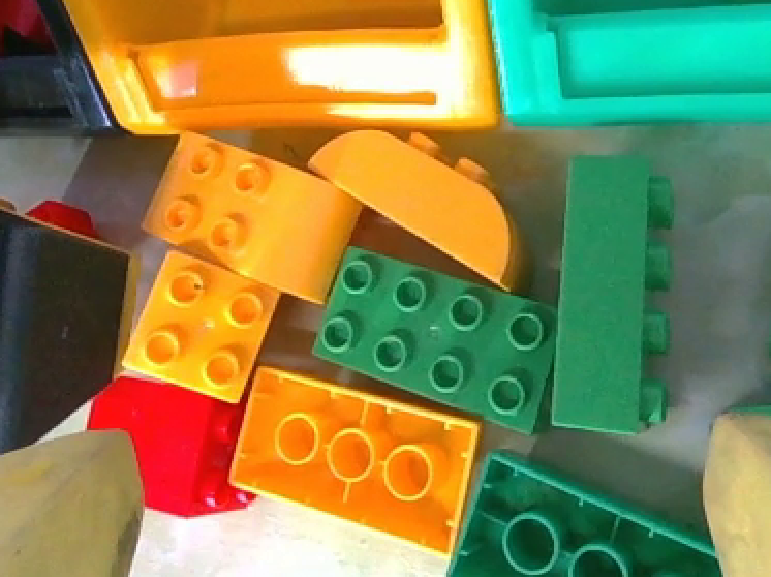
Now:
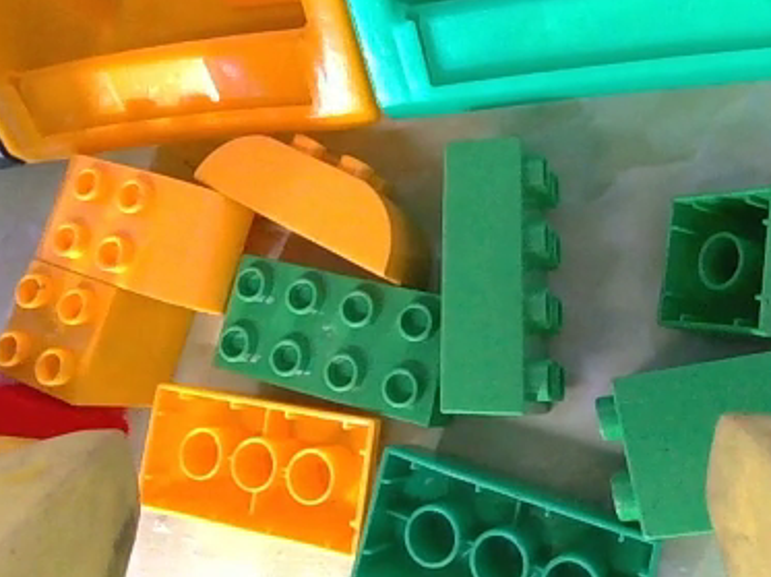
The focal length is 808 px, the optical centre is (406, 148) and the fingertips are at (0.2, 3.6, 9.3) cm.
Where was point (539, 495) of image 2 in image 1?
[638, 513]
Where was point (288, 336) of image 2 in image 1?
[393, 331]
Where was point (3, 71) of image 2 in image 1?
[122, 43]
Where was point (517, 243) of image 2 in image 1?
[640, 262]
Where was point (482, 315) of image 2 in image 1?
[600, 331]
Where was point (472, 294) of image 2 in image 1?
[590, 309]
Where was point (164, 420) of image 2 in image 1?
[262, 402]
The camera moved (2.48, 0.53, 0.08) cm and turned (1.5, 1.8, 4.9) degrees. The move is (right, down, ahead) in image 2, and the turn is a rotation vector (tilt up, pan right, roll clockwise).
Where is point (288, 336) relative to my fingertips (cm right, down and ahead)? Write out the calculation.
Same point in image 1: (393, 331)
Lens distortion: small
Without the rotation = (393, 331) rotated by (-1.5, -1.8, -4.9) degrees = (384, 355)
Parallax in x = 384 - 288 = 96 px
Pixels from centre = 384 - 406 = -22 px
Depth = (focal length × move right - pixels from centre × move ahead) / parallax = (808 × 2.48 - (-22) × 0.08) / 96 = (2003.84 - (-1.76)) / 96 = 2005.6 / 96 = 20.9 cm
Right of the camera = (x - centre x) × depth / focal length = (288 - 406) × 20.9 / 808 = -3.1 cm
Down from the camera = (y - centre y) × depth / focal length = (336 - 148) × 20.9 / 808 = 4.9 cm
Offset = (right, down, depth) - fingertips = (-3.1, 4.9, 20.9) - (0.2, 3.6, 9.3) = (-3.3, 1.3, 11.6) cm
Is that point where the fingertips would close? no
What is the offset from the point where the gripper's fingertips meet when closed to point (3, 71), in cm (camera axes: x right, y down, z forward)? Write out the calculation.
Same point in image 1: (122, 43)
Lens distortion: small
Without the rotation = (122, 43) rotated by (-1.5, -1.8, -4.9) degrees = (87, 89)
Parallax in x = 87 - 3 = 84 px
Pixels from centre = 87 - 406 = -319 px
Depth = (focal length × move right - pixels from centre × move ahead) / parallax = (808 × 2.48 - (-319) × 0.08) / 84 = (2003.84 - (-25.52)) / 84 = 2029.36 / 84 = 24.2 cm
Right of the camera = (x - centre x) × depth / focal length = (3 - 406) × 24.2 / 808 = -12.1 cm
Down from the camera = (y - centre y) × depth / focal length = (71 - 148) × 24.2 / 808 = -2.3 cm
Offset = (right, down, depth) - fingertips = (-12.1, -2.3, 24.2) - (0.2, 3.6, 9.3) = (-12.3, -5.9, 14.9) cm
Is that point where the fingertips would close? no
